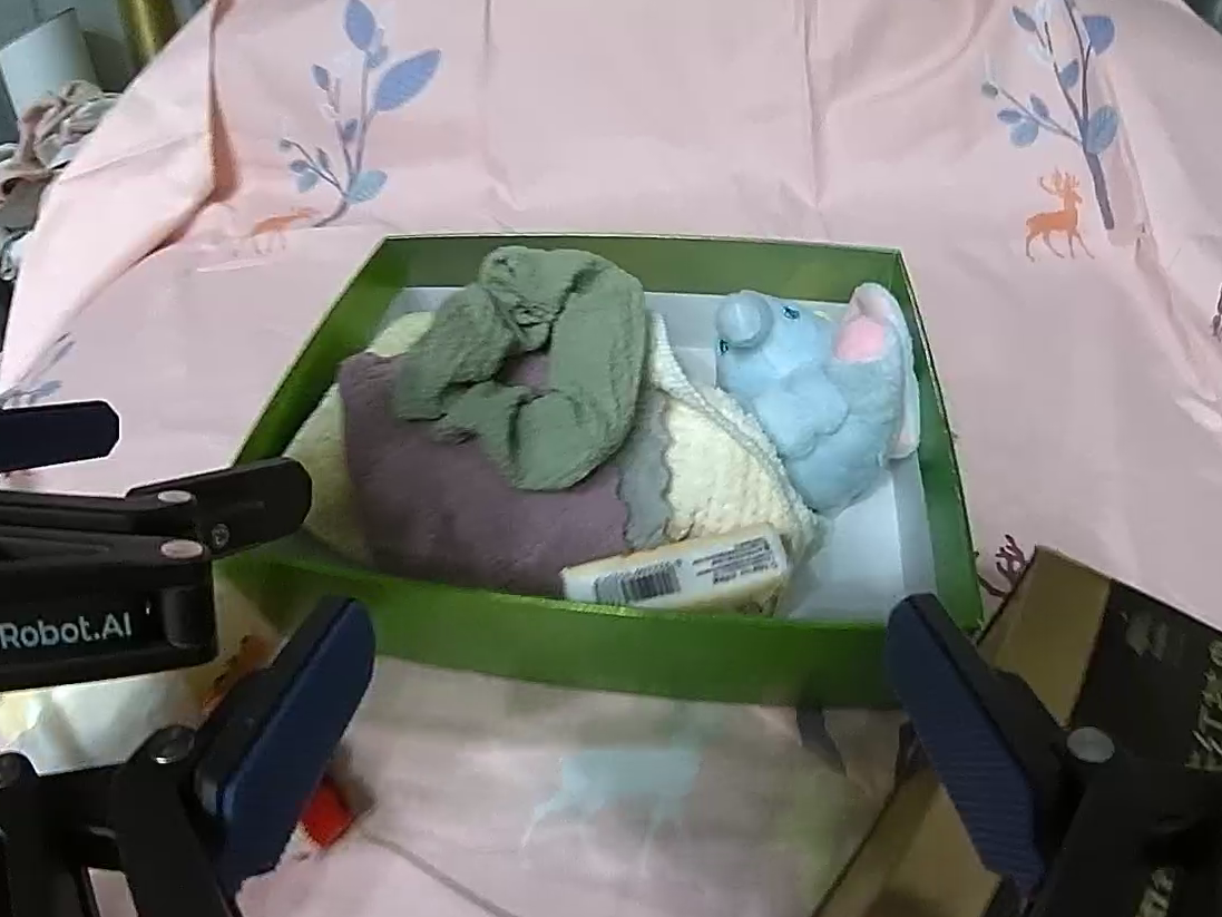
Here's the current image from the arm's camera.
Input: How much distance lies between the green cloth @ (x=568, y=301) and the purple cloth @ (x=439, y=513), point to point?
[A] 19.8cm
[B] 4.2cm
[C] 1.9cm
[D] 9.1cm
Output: [D] 9.1cm
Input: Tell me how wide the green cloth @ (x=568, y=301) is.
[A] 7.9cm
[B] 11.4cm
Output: [A] 7.9cm
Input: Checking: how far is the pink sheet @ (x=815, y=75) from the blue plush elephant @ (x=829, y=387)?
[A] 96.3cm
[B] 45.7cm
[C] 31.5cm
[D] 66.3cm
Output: [C] 31.5cm
